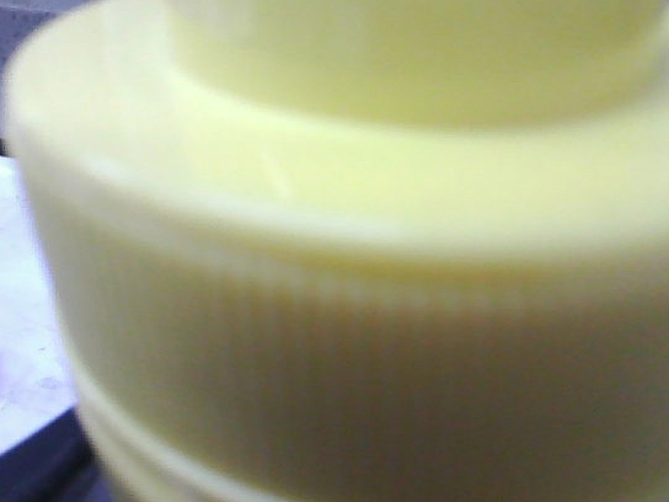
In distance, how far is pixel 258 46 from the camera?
142 mm

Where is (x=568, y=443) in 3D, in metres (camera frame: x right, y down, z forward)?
(0.036, 0.030, 0.095)

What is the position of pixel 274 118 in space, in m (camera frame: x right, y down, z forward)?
(-0.014, -0.031, 0.140)

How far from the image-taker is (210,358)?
102 millimetres

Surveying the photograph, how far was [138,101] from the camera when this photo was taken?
0.15 m

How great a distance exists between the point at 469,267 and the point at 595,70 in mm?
77

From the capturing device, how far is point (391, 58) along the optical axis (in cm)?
13.6

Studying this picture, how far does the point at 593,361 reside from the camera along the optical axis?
98mm

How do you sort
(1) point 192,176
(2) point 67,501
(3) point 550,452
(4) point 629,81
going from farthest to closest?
(4) point 629,81 → (1) point 192,176 → (3) point 550,452 → (2) point 67,501

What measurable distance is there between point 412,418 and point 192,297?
4.4cm

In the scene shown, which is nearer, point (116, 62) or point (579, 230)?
point (579, 230)

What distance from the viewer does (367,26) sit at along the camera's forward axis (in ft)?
0.44

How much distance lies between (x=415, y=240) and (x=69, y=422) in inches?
2.38

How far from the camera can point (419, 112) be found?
0.14 m

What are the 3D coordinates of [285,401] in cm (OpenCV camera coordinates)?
(-0.8, 2.3, 9.6)

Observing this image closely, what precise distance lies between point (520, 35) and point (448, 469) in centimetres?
10.1

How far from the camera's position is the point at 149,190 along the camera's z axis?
0.393 feet

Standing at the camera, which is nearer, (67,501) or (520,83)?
(67,501)

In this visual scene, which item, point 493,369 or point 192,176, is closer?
point 493,369

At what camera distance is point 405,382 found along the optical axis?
0.303 feet

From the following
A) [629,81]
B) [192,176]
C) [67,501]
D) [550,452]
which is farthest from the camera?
[629,81]

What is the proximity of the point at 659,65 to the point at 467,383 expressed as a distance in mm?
116

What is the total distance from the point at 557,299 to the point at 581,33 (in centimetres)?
8.0
